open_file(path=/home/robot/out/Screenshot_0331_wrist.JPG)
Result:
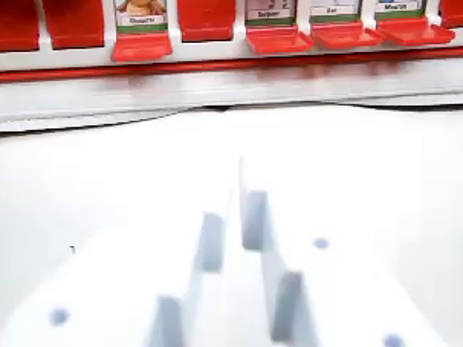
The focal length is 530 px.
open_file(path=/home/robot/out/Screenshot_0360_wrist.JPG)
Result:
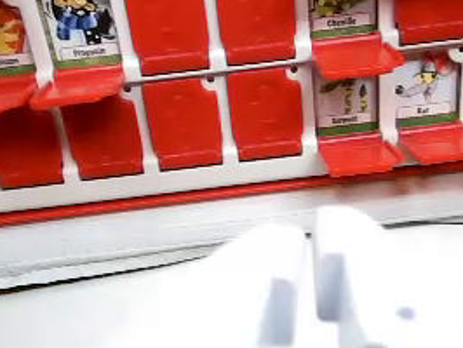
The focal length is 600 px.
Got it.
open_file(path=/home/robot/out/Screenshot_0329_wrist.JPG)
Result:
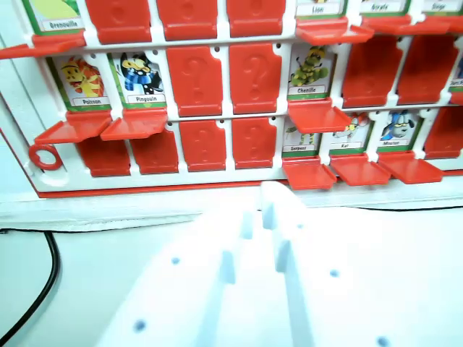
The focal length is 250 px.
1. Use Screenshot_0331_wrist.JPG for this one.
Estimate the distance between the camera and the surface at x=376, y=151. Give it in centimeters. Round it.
The depth is 29 centimetres.
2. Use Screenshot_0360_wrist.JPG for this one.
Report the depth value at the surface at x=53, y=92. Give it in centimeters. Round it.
About 20 centimetres from the camera.
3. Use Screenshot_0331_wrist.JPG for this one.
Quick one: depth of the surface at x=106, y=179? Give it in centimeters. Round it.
Looks like 27 centimetres.
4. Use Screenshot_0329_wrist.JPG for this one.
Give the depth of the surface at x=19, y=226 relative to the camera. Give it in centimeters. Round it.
The camera is 18 centimetres from the surface at x=19, y=226.
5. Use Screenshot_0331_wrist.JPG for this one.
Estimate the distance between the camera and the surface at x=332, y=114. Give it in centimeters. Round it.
Estimated at 29 centimetres.
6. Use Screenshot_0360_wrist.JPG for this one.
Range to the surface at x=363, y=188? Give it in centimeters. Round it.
Roughly 25 centimetres from the viewpoint.
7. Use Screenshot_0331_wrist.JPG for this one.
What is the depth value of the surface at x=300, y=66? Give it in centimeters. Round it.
Its depth is about 28 centimetres.
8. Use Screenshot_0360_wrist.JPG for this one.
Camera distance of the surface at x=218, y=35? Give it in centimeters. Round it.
22 centimetres.
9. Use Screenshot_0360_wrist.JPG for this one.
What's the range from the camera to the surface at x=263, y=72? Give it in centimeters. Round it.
It's roughly 23 centimetres from the lens.
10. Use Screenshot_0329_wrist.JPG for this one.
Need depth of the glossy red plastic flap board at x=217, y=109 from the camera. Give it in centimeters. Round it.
Roughly 15 centimetres from the viewpoint.
